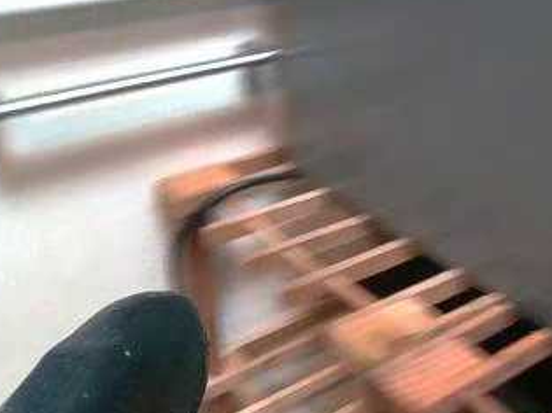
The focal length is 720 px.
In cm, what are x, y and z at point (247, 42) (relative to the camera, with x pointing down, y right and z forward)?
(-11.2, -1.8, 50.7)

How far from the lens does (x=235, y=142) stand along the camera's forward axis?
0.535 m

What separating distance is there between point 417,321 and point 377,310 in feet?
0.072

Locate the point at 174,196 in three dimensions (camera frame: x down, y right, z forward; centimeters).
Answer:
(-0.6, -6.8, 49.7)

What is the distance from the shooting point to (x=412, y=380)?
1.047 ft

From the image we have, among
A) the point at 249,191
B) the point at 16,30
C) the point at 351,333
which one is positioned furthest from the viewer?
the point at 249,191

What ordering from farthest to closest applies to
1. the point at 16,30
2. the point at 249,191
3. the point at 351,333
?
the point at 249,191, the point at 16,30, the point at 351,333

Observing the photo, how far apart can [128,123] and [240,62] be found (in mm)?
85

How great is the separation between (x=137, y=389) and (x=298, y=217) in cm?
41.3

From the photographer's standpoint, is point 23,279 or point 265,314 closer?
point 23,279

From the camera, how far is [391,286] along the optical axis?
1.420 feet

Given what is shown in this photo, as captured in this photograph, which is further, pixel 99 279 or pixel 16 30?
pixel 99 279

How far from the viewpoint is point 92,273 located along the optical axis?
0.512 m

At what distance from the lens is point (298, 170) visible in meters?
0.520

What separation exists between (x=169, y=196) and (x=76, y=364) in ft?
1.411

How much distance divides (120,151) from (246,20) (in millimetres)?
122

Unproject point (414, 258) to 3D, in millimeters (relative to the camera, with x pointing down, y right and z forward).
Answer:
(32, 85, 433)

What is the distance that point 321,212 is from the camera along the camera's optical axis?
49.5 centimetres

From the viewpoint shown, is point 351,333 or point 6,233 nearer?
point 351,333

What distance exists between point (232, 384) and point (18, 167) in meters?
0.252

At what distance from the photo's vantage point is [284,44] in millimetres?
488

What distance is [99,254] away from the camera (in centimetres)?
51.0

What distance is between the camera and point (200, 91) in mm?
501
